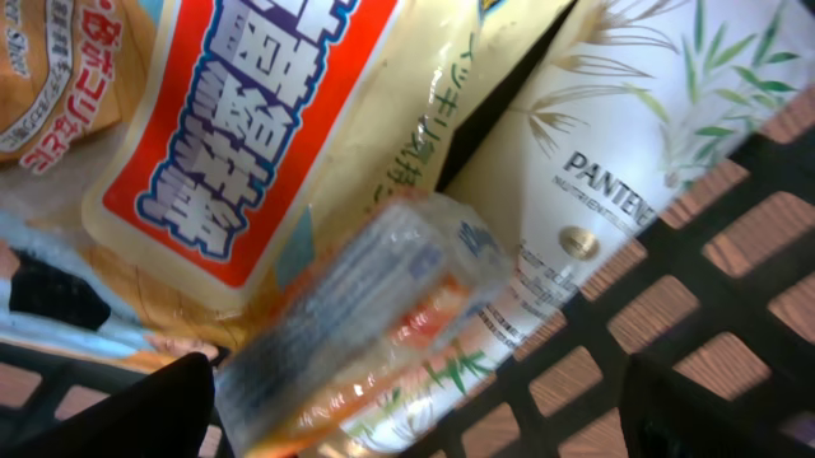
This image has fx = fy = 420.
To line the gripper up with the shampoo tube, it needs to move 66mm right.
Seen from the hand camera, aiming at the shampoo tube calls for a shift up.
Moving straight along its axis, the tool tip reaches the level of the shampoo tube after 40mm.
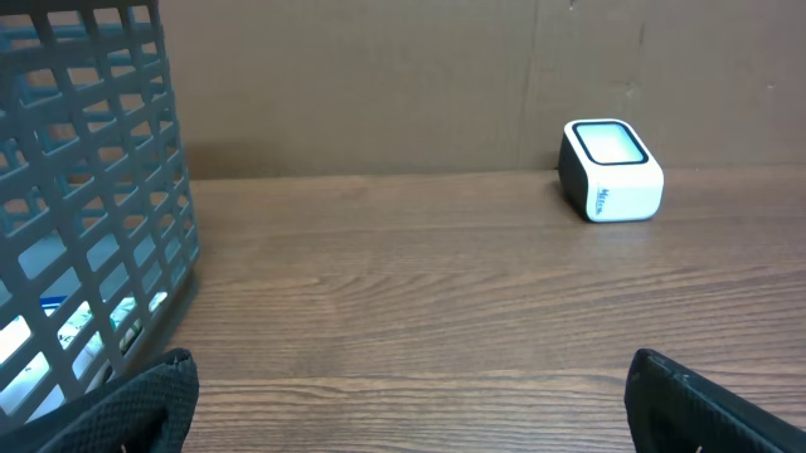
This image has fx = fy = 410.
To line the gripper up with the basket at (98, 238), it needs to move 171mm left.
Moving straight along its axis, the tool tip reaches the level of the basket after 130mm.
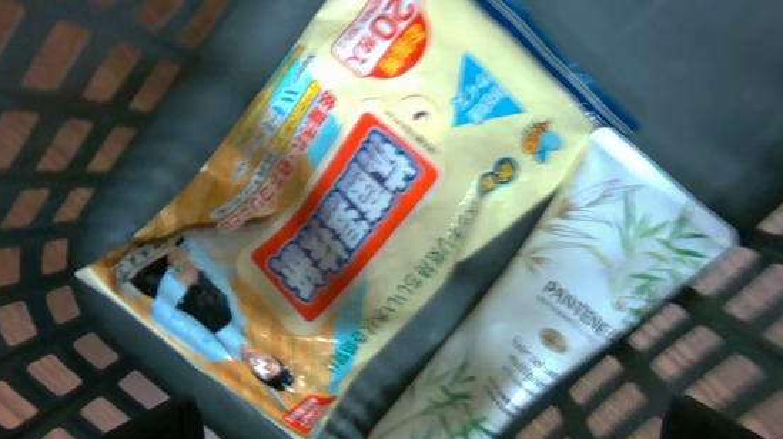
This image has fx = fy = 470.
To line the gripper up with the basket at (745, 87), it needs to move 142mm right.
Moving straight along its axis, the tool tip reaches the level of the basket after 143mm.
